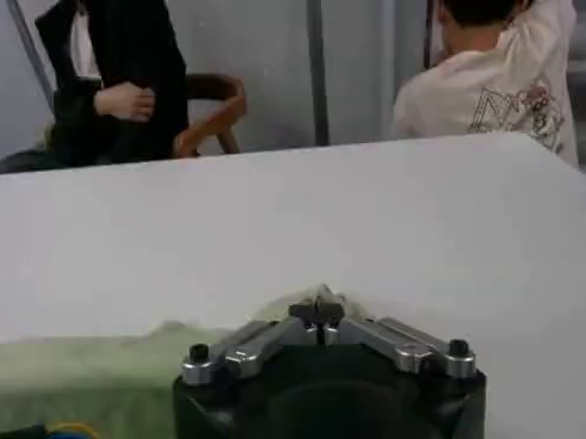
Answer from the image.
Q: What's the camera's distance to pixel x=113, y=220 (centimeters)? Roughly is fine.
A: ~52 cm
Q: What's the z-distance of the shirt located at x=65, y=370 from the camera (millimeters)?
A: ~304 mm
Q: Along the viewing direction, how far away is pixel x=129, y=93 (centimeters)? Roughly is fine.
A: ~106 cm
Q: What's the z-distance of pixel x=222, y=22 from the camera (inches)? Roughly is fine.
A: ~67 in
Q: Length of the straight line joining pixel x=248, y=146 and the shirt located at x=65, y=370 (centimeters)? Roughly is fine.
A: ~175 cm
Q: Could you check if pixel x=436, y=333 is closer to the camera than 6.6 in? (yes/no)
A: No
